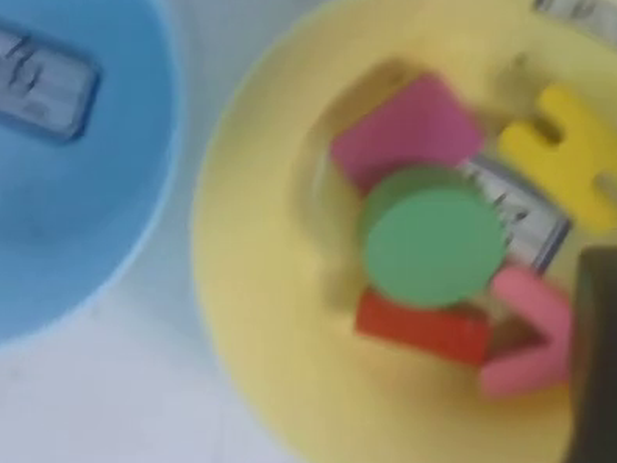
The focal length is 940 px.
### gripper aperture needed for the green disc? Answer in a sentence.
I'd estimate 3cm.

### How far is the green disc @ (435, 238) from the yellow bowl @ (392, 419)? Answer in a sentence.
That's roughly 4cm.

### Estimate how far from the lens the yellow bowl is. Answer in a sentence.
It's about 22cm away.

